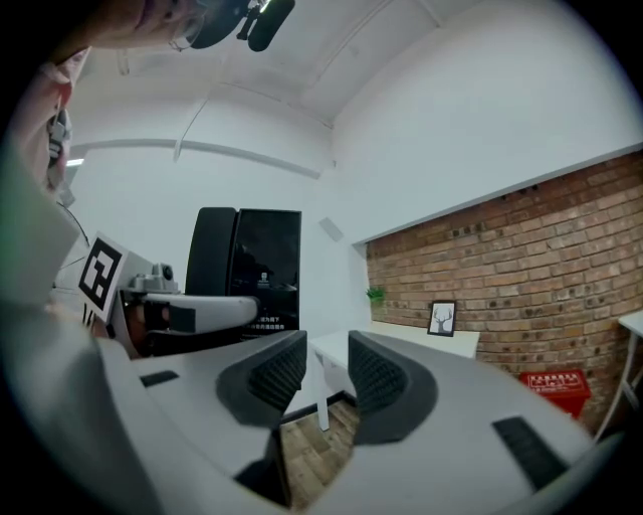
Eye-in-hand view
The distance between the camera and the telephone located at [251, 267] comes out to 14.2 centimetres.
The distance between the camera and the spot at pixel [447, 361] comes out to 5.1 centimetres.
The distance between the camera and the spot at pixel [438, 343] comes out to 58.4 centimetres.
